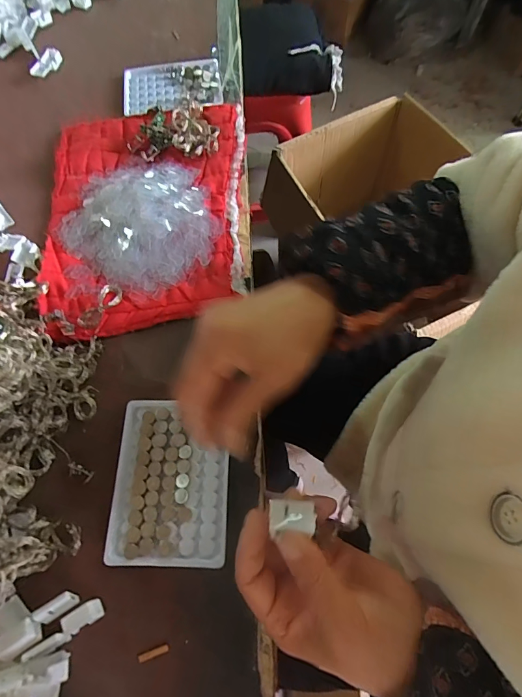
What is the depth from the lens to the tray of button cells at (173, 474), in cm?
32.0
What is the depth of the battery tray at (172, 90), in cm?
51.2
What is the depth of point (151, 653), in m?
0.28
